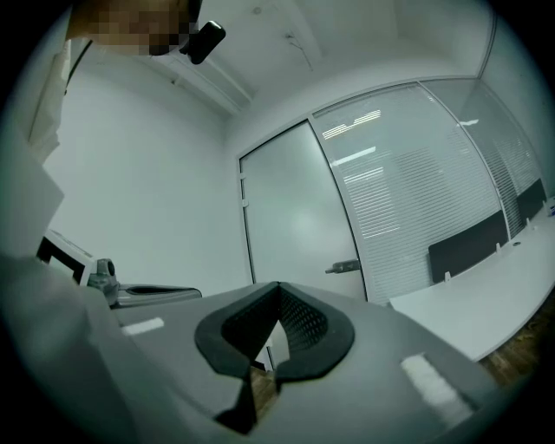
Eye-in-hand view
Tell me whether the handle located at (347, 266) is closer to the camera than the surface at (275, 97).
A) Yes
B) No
A
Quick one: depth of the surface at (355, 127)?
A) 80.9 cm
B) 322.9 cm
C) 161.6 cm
A
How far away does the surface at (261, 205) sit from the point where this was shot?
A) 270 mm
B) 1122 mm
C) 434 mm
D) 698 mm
B
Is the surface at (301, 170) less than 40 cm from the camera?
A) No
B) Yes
A
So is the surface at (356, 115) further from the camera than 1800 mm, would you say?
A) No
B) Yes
A
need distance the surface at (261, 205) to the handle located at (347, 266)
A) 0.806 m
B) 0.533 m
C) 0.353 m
A
